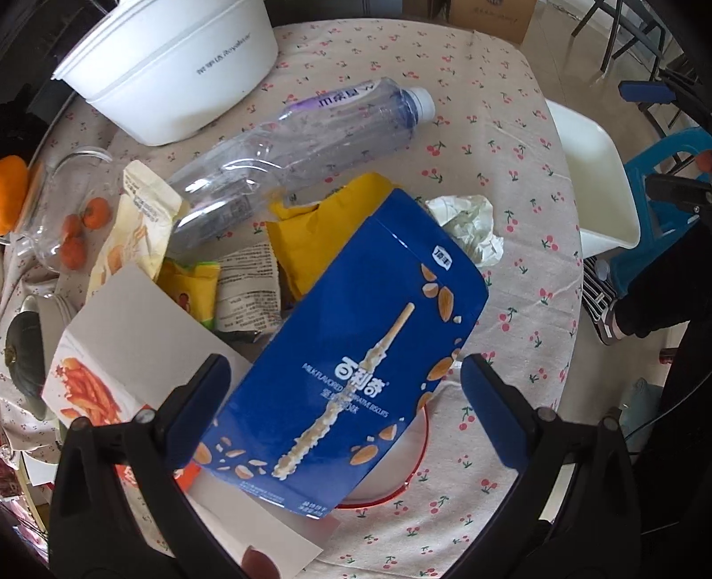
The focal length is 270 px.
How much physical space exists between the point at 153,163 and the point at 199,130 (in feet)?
0.220

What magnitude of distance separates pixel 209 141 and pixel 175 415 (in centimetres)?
26.3

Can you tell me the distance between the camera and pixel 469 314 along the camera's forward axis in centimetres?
14.2

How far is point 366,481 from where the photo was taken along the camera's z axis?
6.19 inches

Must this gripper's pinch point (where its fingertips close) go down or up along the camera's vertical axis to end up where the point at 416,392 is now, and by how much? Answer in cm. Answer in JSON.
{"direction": "down", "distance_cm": 2.5}

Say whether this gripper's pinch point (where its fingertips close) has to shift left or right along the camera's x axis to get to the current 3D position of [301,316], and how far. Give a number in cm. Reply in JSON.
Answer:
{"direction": "left", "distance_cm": 1.8}

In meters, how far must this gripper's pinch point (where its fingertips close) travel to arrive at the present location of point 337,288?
0.033

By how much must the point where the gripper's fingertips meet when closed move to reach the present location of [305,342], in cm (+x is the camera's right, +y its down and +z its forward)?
(-1.7, -0.7, -1.4)

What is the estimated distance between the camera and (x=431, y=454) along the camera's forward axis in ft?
0.518

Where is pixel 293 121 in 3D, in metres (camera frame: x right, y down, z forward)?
(-0.034, -0.103, 0.155)

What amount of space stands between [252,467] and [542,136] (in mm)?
351

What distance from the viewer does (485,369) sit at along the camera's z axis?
8.9 centimetres

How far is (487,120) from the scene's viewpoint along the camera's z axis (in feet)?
0.655

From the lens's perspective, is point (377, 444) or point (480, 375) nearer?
point (480, 375)

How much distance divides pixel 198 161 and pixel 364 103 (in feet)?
0.398

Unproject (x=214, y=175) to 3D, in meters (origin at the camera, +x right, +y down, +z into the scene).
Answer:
(-0.086, -0.069, 0.157)

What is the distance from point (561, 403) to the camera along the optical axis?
0.495ft

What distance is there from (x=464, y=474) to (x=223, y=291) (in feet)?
0.720

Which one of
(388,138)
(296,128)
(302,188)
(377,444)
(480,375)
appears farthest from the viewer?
(302,188)

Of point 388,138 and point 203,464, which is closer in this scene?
point 203,464

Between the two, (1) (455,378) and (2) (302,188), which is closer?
(1) (455,378)

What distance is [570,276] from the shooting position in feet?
0.549

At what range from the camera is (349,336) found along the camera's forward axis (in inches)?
4.78

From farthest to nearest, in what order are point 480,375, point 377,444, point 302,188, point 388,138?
point 302,188
point 388,138
point 377,444
point 480,375

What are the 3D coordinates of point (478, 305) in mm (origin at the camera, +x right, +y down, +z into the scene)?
(77, 15, 143)

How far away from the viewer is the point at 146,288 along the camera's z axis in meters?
0.142

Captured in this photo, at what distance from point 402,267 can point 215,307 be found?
12.5 cm
